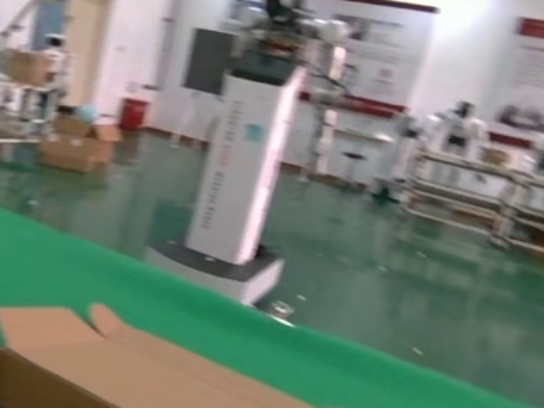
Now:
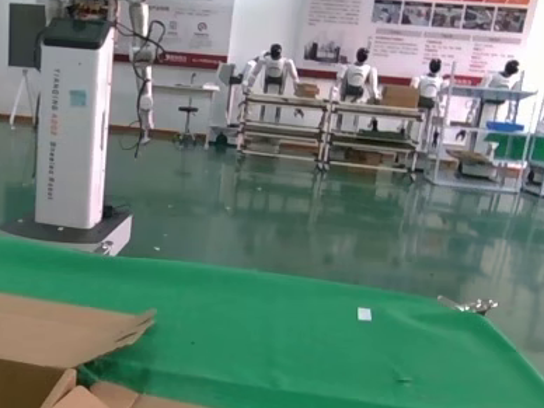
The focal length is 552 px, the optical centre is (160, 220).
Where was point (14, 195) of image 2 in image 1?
[164, 212]
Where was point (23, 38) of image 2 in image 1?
[204, 63]
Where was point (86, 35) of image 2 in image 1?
[273, 71]
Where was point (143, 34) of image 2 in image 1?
[332, 77]
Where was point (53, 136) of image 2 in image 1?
[221, 166]
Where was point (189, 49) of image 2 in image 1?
[367, 95]
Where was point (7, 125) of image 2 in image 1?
[169, 142]
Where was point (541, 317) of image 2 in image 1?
out of view
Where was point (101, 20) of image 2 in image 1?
[290, 57]
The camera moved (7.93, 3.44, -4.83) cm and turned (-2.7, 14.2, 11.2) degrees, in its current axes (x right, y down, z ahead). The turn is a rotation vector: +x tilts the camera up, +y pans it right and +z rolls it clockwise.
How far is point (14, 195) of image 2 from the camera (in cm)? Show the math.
In image 1: (164, 212)
Lens distortion: small
Corrected for the turn = (164, 212) rotated by (2.7, -14.2, -11.2) degrees = (21, 198)
Shift in x = 21 - 14 = 7 px, too small to triangulate
Depth by eye ≈ 428.3 cm
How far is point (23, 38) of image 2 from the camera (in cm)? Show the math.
In image 1: (204, 63)
Lens distortion: small
Corrected for the turn = (204, 63) rotated by (2.7, -14.2, -11.2) degrees = (31, 39)
Shift in x = 31 - 23 = 8 px, too small to triangulate
Depth by eye ≈ 669.1 cm
